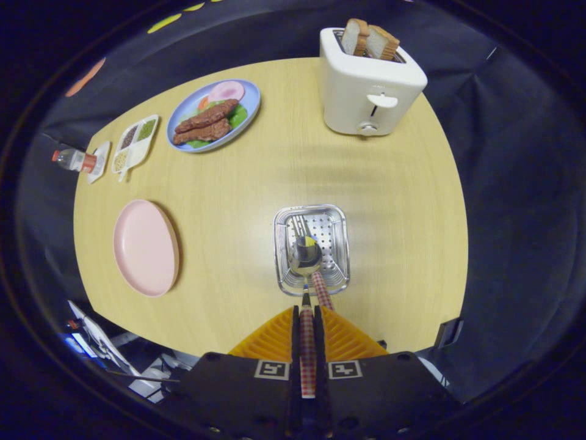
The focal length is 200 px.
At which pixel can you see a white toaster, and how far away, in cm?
(368, 85), 16.4 cm

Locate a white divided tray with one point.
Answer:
(135, 145)

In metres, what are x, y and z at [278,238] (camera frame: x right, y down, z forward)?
(-0.023, 0.033, 0.302)

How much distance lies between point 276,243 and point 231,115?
292 millimetres

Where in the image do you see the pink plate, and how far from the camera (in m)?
(145, 247), 0.325 m

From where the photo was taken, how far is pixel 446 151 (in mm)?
282

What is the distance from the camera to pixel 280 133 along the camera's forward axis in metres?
0.323

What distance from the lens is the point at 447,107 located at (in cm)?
45.7

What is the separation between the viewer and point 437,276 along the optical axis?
0.854ft

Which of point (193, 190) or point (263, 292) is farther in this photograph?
point (193, 190)

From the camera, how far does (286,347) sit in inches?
3.23

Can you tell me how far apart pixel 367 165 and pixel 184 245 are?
0.361 metres

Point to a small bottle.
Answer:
(74, 160)

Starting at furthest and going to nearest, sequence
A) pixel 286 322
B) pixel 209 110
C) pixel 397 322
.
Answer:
pixel 209 110, pixel 397 322, pixel 286 322

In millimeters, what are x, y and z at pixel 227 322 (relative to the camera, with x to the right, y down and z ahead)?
(-124, 211, 297)

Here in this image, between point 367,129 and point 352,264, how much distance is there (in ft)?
0.806

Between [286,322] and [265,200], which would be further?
[265,200]

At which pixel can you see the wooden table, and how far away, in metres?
[381,244], 0.282 metres

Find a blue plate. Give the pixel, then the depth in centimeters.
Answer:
(214, 115), 29.0 centimeters

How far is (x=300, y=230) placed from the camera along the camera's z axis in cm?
29.1

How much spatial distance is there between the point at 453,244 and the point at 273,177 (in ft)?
1.137

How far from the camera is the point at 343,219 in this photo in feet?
0.886

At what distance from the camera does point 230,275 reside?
30.6 centimetres
